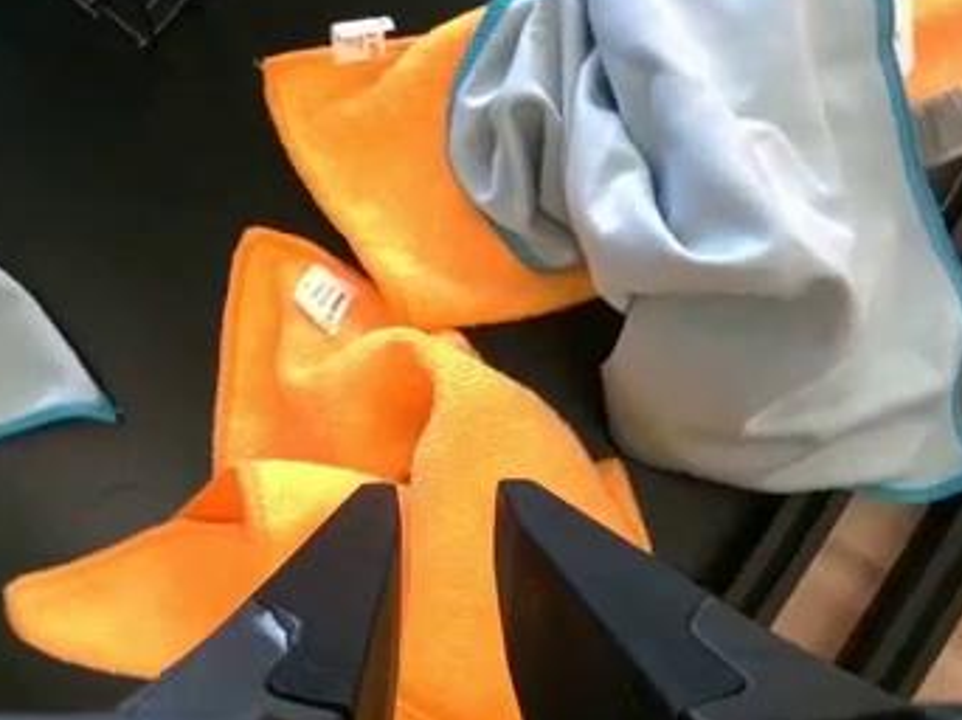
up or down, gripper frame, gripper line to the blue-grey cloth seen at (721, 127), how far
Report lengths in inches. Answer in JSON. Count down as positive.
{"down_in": -1.2}
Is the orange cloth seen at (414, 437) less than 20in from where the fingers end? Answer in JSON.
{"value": true}
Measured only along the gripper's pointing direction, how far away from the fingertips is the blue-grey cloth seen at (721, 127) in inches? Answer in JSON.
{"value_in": 7.1}
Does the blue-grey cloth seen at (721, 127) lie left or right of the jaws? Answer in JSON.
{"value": "right"}
